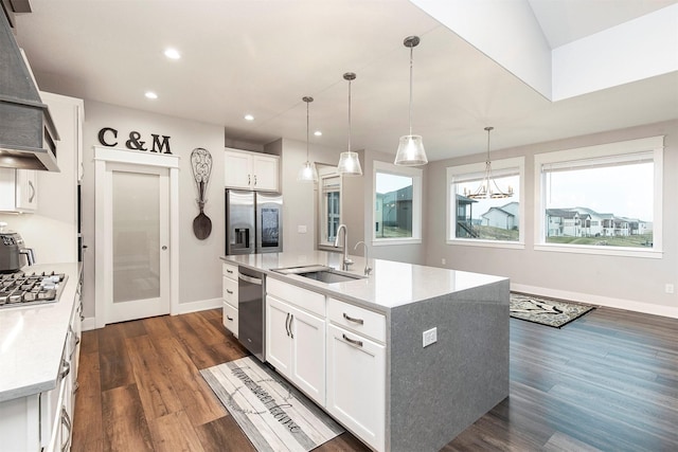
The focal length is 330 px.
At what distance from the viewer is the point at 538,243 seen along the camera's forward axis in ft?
18.2

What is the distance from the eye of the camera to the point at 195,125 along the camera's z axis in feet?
14.8

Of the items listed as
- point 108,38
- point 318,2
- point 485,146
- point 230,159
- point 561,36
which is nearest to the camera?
point 318,2

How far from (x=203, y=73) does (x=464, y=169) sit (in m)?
5.13

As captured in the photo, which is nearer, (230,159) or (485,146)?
(230,159)

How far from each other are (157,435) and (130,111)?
3697 millimetres

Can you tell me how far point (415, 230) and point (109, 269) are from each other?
5539mm

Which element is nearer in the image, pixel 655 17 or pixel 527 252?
pixel 655 17

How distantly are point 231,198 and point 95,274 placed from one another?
1829 millimetres

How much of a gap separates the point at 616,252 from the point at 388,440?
5.00 m

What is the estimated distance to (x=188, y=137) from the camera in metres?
4.45

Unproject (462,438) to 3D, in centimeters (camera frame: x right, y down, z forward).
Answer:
(73, 126, 193)

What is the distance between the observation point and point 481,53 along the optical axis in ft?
8.71

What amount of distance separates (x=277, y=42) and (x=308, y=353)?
92.0 inches

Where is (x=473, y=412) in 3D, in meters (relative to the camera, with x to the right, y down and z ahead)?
(0.84, 1.17, 2.05)

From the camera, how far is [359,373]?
1747 millimetres

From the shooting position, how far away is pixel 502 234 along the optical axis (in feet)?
20.1

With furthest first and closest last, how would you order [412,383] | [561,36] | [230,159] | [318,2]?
[230,159] → [561,36] → [318,2] → [412,383]

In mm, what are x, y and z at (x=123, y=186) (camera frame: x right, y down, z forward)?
(-2675, -486, 4047)

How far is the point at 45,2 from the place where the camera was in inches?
83.7

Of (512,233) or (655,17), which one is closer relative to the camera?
(655,17)

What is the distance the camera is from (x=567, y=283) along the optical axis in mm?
5211

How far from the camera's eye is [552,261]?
17.6ft
